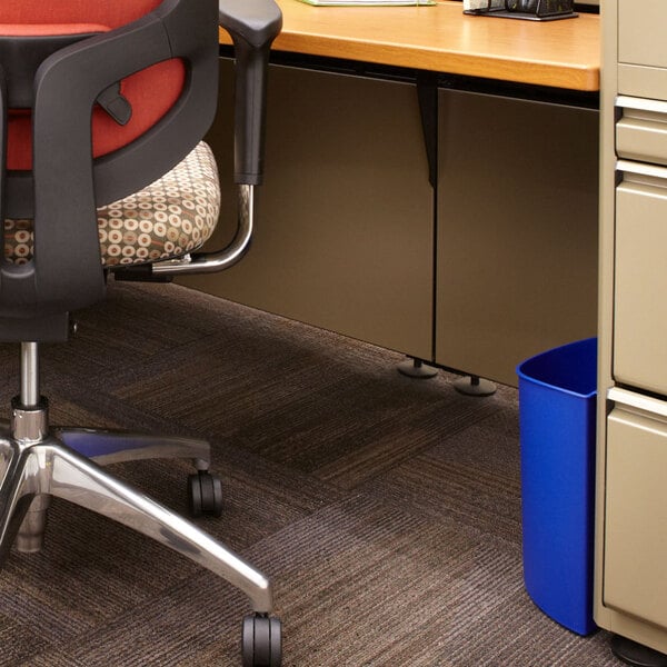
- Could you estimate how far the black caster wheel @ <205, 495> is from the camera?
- Approximately 269.3 centimeters.
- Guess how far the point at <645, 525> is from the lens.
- Approximately 223.8 centimeters.
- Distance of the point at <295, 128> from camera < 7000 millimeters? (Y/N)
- Y.
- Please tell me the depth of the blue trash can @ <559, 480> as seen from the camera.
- Approximately 233.6 centimeters.
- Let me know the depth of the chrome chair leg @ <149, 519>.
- Approximately 233.7 centimeters.
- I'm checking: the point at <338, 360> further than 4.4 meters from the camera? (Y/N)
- N.
